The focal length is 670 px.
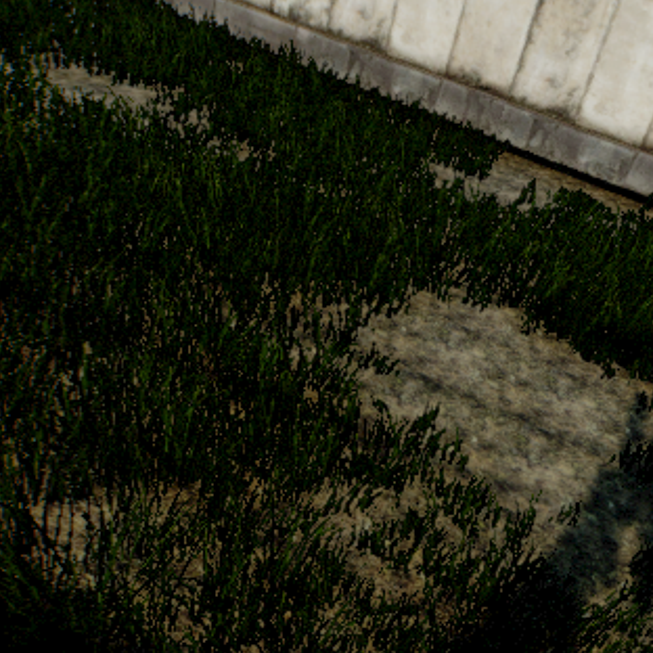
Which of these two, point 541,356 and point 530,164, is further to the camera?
point 530,164

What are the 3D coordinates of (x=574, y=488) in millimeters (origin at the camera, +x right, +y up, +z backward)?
(1659, -1091, -4222)

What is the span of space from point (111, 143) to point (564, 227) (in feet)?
17.1

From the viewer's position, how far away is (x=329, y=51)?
42.5ft

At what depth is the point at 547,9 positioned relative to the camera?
425 inches

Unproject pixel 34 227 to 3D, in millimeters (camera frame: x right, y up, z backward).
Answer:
(-1911, 649, -4932)

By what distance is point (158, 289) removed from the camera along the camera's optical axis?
485 cm

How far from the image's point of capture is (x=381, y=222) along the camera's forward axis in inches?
286

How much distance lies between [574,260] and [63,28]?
8.27 m

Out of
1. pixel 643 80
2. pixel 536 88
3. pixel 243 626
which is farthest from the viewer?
pixel 536 88

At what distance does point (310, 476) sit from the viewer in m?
3.77

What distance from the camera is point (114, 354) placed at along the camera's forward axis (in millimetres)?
4155

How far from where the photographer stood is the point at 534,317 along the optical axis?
20.4 ft

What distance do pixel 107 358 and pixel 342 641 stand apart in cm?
214

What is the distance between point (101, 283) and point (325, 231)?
2.53m

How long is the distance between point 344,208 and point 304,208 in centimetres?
50

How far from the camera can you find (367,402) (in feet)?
15.2

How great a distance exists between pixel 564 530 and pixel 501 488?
1.52ft

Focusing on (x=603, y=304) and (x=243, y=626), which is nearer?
(x=243, y=626)

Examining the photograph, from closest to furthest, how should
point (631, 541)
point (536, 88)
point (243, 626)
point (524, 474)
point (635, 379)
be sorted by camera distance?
point (243, 626) < point (631, 541) < point (524, 474) < point (635, 379) < point (536, 88)

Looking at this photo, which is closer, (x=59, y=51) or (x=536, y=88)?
(x=59, y=51)

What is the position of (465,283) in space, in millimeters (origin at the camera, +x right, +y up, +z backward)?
(1435, 422, -6686)

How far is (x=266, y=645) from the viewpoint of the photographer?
2.93 meters
